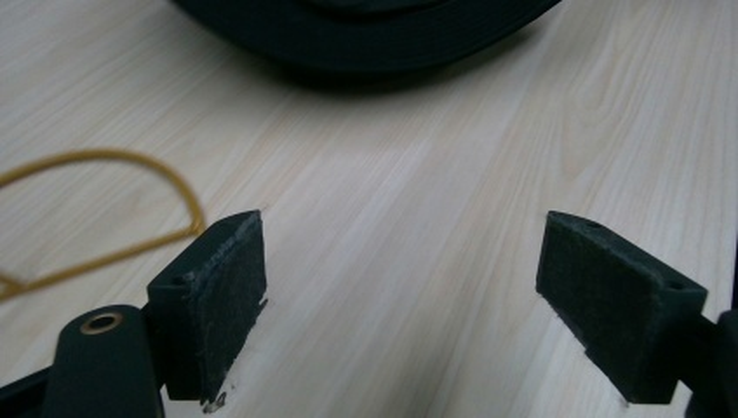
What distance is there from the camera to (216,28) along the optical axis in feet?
0.607

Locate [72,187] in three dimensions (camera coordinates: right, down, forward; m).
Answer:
(-0.160, -0.012, 0.202)

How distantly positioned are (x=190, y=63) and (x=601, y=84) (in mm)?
258

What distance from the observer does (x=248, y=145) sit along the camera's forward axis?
0.210m

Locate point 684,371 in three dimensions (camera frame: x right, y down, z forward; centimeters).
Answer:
(5.4, 2.8, 6.5)

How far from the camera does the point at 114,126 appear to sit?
227 mm

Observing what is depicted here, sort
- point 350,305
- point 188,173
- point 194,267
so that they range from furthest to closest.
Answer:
point 188,173
point 350,305
point 194,267

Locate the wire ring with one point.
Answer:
(107, 209)

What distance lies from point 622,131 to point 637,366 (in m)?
0.168

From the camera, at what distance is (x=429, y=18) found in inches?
8.55

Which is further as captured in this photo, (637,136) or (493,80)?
(493,80)

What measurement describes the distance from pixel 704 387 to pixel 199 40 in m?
0.310

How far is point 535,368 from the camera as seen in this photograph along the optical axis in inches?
5.44

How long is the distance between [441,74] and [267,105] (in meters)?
0.107

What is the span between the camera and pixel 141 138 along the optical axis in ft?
0.718

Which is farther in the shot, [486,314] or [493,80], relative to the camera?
[493,80]

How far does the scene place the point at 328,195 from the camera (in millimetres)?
187

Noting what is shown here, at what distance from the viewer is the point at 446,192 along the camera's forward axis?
18.3 centimetres
